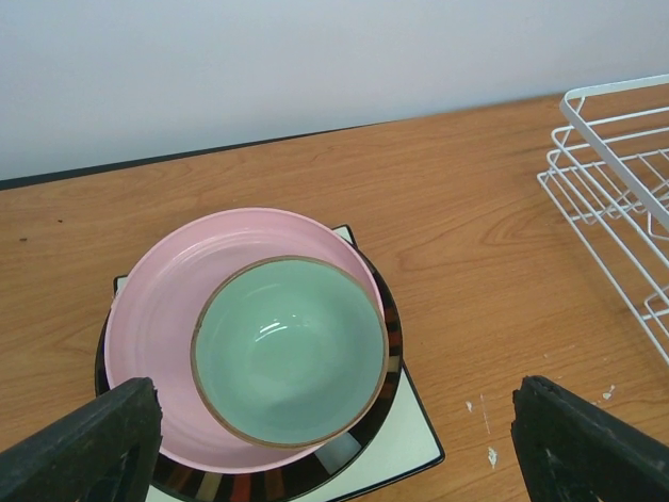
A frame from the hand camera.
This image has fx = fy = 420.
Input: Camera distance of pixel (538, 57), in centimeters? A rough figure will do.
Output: The camera is 52 cm from pixel (538, 57).
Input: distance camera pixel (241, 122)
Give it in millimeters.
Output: Estimated at 491 mm.
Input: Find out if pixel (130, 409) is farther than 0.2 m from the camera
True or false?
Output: false
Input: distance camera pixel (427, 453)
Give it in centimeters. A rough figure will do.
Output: Approximately 29 cm.
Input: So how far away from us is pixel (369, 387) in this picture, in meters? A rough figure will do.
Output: Roughly 0.25 m from the viewpoint.
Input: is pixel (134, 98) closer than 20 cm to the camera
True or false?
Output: false
